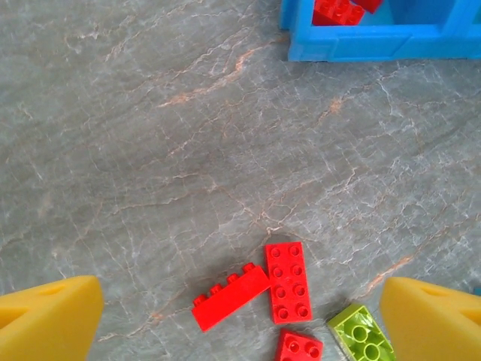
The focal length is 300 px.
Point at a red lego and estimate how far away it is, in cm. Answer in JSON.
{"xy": [211, 310], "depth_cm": 22.6}
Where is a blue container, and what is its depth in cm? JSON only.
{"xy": [406, 29], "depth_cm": 27.8}
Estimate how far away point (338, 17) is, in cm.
31.9
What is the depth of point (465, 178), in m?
0.301
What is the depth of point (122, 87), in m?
0.308
